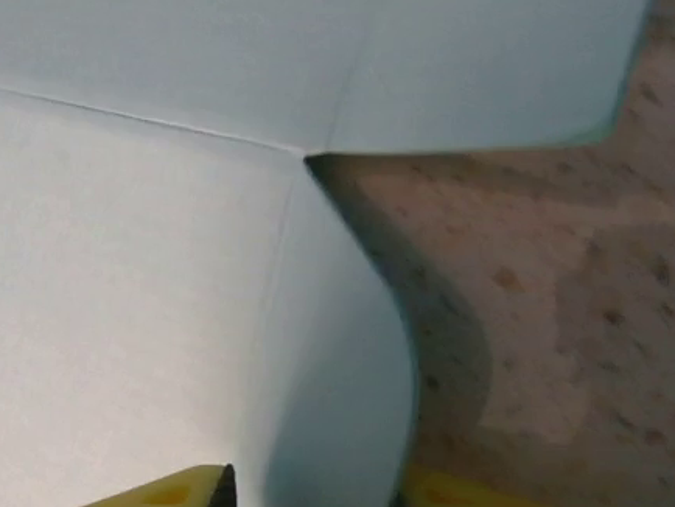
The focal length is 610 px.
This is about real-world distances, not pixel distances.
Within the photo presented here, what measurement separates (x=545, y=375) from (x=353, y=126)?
1.95 inches

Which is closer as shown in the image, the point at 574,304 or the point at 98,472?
the point at 574,304

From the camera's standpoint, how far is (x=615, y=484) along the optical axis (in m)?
0.09

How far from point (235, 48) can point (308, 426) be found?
0.07 m

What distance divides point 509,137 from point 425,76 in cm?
1.7

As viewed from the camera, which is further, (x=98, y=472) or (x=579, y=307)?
(x=98, y=472)

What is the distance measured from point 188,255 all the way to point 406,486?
2.34 inches

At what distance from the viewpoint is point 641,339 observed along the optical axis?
8.8 cm

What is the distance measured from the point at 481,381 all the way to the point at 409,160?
0.04 m

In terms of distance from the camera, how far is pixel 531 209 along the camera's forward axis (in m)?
0.10

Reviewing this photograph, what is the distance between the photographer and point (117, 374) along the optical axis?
122 millimetres

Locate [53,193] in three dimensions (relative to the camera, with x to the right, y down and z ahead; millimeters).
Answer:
(-64, -13, 132)

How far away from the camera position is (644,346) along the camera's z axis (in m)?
0.09

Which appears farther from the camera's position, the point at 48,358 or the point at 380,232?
the point at 48,358

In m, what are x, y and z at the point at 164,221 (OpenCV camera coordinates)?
(-0.034, -0.006, 0.118)

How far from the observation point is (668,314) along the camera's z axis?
0.286ft

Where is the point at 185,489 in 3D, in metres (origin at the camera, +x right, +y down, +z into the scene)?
(-0.020, 0.031, 0.079)

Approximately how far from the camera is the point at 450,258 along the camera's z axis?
0.10 metres

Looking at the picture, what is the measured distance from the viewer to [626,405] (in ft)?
0.29

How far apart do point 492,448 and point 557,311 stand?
0.02 m

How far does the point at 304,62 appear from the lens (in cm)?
10.9
